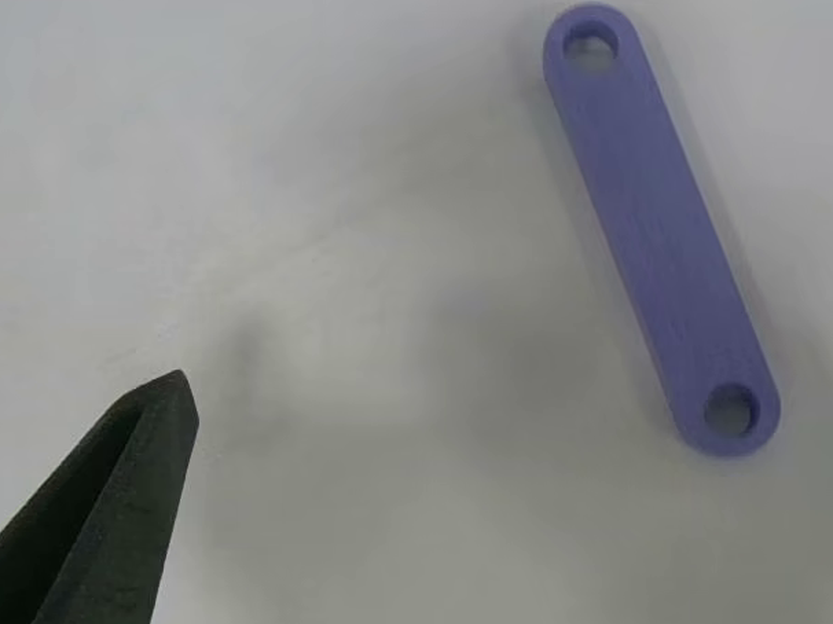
Prompt: How wide is the purple strip where the fingers would close on it, in mm?
Response: 19

Prompt: Please estimate the real-world length of the purple strip, taking its longest visible dimension. (in mm)
Response: 88

Prompt: The purple strip is how far from the camera, in mm?
Response: 161

